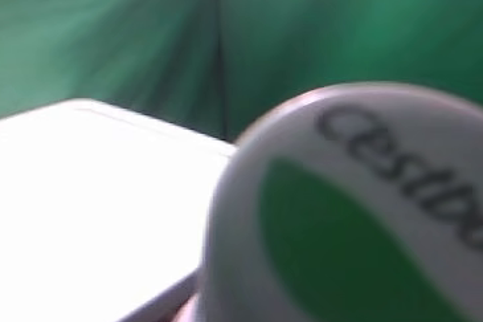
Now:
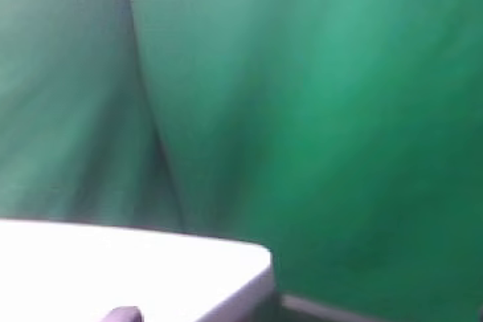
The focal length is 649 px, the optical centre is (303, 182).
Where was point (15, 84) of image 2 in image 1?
out of view
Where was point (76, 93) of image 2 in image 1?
[171, 5]
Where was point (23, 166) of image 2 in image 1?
[125, 59]
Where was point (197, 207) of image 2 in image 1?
[247, 113]
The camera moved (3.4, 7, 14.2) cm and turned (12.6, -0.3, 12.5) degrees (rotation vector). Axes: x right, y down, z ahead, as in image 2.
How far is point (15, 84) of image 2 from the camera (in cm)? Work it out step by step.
Same point in image 1: out of view, so can't triangulate
Depth by eye ≈ 46.5 cm
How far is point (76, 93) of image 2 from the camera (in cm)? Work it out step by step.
Same point in image 1: (171, 5)
Lens distortion: small
With the camera's turn undone = (171, 5) rotated by (-12.6, 0.3, -12.5) degrees = (160, 182)
Disparity in y = 182 - 93 = 89 px
Pixels from centre = 182 - 182 = 0 px
Depth = (focal length × move down - pixels from centre × move ahead) / disparity = (649 × 7 - 0 × 14.2) / 89 = (4543 - 0) / 89 = 4543 / 89 = 51.0 cm
